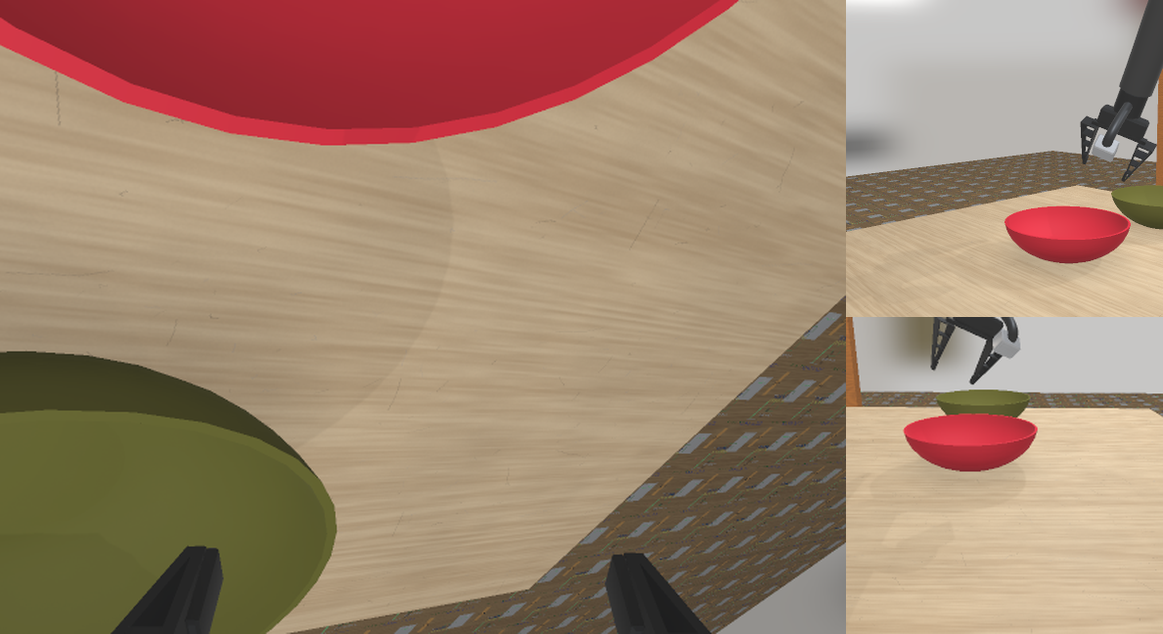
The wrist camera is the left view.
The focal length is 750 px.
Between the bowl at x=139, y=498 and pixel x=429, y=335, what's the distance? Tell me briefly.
Somewhere around 0.109 m.
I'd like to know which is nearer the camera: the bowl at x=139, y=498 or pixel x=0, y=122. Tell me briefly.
Pixel x=0, y=122, it seems.
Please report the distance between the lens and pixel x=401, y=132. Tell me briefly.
Estimated at 0.123 m.
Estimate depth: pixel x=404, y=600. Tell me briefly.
About 0.427 m from the camera.
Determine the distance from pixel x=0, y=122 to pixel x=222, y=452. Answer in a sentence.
They're about 0.115 m apart.
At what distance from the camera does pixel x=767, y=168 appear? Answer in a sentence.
The camera is 0.257 m from pixel x=767, y=168.
